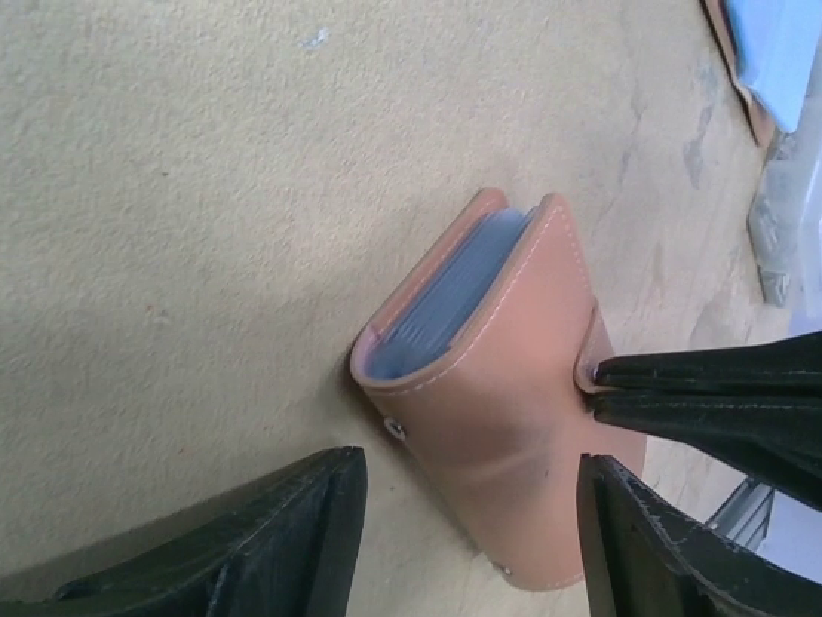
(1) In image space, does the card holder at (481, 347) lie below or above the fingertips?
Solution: above
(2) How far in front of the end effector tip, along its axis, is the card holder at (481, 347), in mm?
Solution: about 14 mm
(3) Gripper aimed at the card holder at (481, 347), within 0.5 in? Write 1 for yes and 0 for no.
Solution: 0
